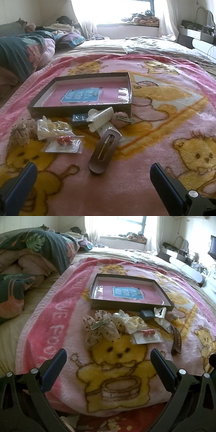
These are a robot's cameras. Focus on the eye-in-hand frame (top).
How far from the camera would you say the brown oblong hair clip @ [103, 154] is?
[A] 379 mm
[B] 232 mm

[B]

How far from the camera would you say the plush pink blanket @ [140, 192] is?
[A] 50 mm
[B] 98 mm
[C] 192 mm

[C]

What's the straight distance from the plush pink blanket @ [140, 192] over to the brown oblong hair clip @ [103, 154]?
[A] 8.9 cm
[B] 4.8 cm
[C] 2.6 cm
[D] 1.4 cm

[A]

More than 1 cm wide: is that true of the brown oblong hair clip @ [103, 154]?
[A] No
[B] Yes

[B]

